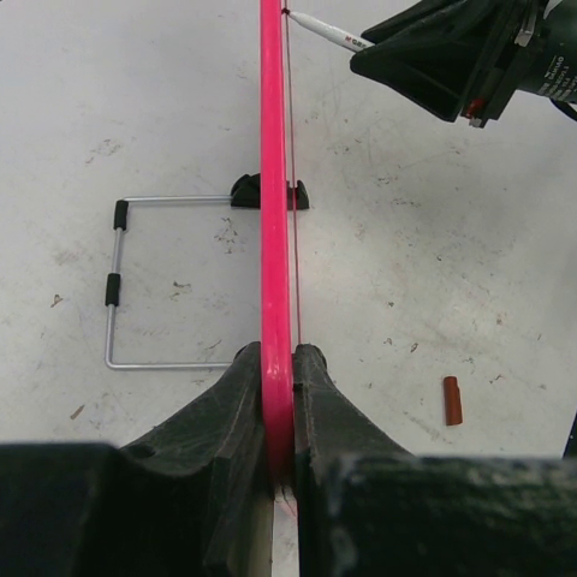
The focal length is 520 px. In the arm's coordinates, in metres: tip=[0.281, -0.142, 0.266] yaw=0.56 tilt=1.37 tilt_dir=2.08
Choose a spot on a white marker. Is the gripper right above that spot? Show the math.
White marker: pixel (327, 30)
Where the gripper would land: (215, 479)
Offset right in the image ~ 0.037 m
Offset up in the image ~ 0.257 m
Image right, in the arm's axes = (cos(yaw), sin(yaw)) = (cos(0.56), sin(0.56)) = (0.847, 0.531)
Image up, in the arm's axes = (-sin(yaw), cos(yaw)) = (-0.531, 0.847)
Move = offset right * image right + offset up * image up = 0.037 * (0.847, 0.531) + 0.257 * (-0.531, 0.847) = (-0.105, 0.237) m
Target = tip + move = (0.281, -0.142) + (-0.105, 0.237) = (0.176, 0.095) m
Distance to move = sqrt((-0.105)**2 + 0.237**2) = 0.259 m
Lined up (within 0.02 m)? 0.259 >= 0.02, so no
